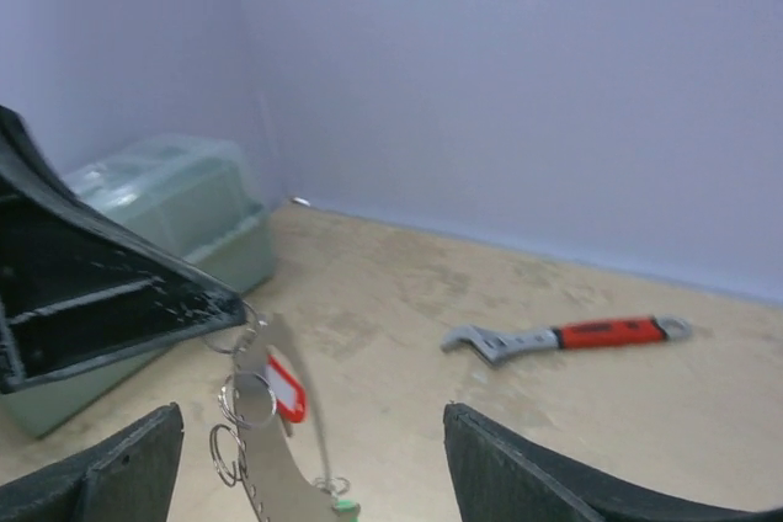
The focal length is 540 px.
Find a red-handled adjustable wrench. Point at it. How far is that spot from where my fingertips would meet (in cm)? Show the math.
Where the fingertips would meet: pixel (313, 397), depth ≈ 14.8 cm
Red-handled adjustable wrench: pixel (649, 329), depth ≈ 55.9 cm
Ahead = object depth - fingertip depth = 55.9 - 14.8 = 41.1 cm
Right of the fingertips ≈ 34.9 cm
Down from the fingertips ≈ 0.2 cm
Total distance = √(ahead² + right² + down²) = √(41.1² + 34.9² + 0.2²) = 53.9 cm
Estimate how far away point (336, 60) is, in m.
0.810
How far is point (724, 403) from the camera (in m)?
0.486
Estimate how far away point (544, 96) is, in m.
0.638
